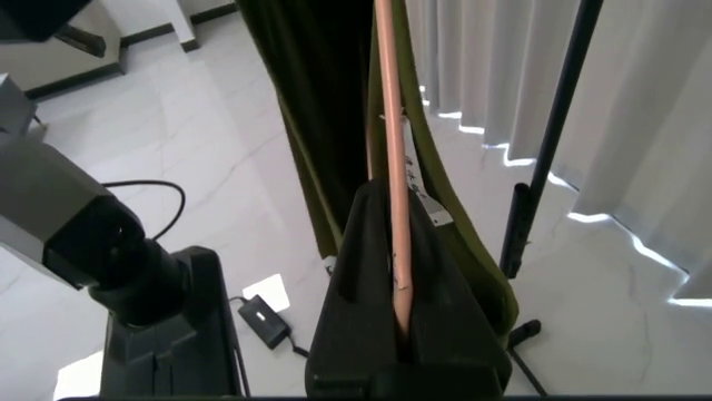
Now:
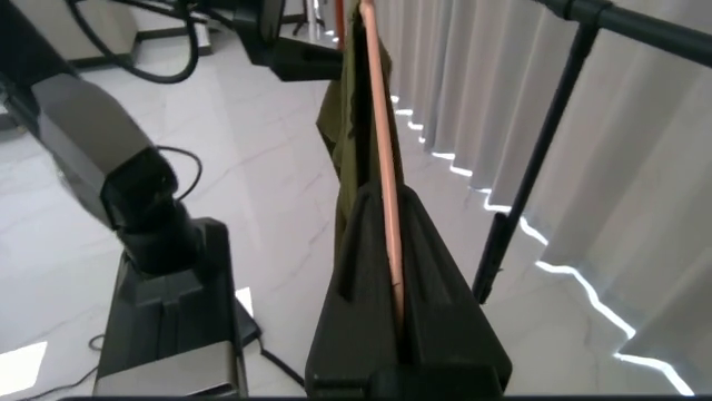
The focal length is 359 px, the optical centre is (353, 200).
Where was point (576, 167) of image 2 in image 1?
[601, 107]
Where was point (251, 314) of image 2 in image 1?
[278, 312]
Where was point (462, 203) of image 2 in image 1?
[478, 163]
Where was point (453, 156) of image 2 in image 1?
[460, 114]
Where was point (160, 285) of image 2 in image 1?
[150, 336]
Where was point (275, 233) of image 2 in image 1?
[290, 225]
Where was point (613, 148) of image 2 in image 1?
[643, 80]
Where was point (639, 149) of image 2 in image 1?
[674, 76]
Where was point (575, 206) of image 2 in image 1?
[604, 150]
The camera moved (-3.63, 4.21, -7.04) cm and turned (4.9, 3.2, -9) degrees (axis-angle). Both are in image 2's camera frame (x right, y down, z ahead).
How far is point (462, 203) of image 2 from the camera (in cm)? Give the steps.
Same point in image 1: (478, 163)
Lens distortion: small
With the camera's turn undone = (478, 163) rotated by (-4.9, -3.2, 9) degrees = (457, 212)
Parallax in y = 212 − 203 = 9 px, too small to triangulate
Depth by eye ≈ 176.7 cm
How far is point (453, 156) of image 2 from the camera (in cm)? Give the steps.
Same point in image 1: (460, 114)
Lens distortion: small
With the camera's turn undone = (460, 114) rotated by (-4.9, -3.2, 9) degrees = (447, 162)
Parallax in x = 447 − 453 = -6 px, too small to triangulate
Depth by eye ≈ 198.0 cm
